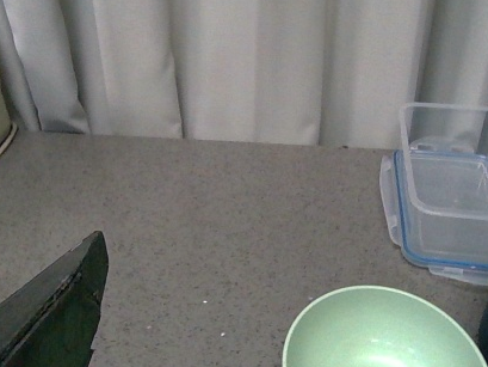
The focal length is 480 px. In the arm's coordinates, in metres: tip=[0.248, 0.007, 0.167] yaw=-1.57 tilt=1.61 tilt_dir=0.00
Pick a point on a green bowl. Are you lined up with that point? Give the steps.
Green bowl: at (389, 356)
Spot straight below the gripper: below the image
Gap right in the image ~ 0.087 m
Gap up in the image ~ 0.161 m
Image right, in the arm's axes = (cos(yaw), sin(yaw)) = (cos(-1.57), sin(-1.57)) = (0.001, -1.000)
Image up, in the arm's axes = (-sin(yaw), cos(yaw)) = (1.000, 0.001)
Move = gap right * image right + gap up * image up = 0.087 * (0.001, -1.000) + 0.161 * (1.000, 0.001) = (0.161, -0.087) m
Target = tip + move = (0.248, 0.007) + (0.161, -0.087) = (0.409, -0.080) m
Distance to move = sqrt(0.161**2 + (-0.087)**2) = 0.183 m
Lined up (within 0.02 m)? 0.183 >= 0.02, so no
